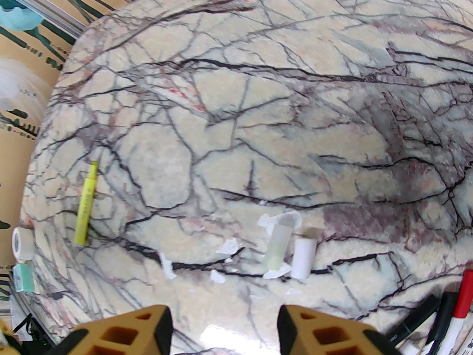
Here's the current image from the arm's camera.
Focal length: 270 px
If you had to move the white cap @ <305, 247> by hand to line it up with the gripper, which sideways direction in the image would you move it?
A: right
B: left
B
If you had to move the marble by hand to line it up with the gripper, which sideways direction in the image would you move it?
A: left
B: right
A
Vertically in the image, from the white cap @ <305, 247> to the marble: up or down?
A: down
B: up
B
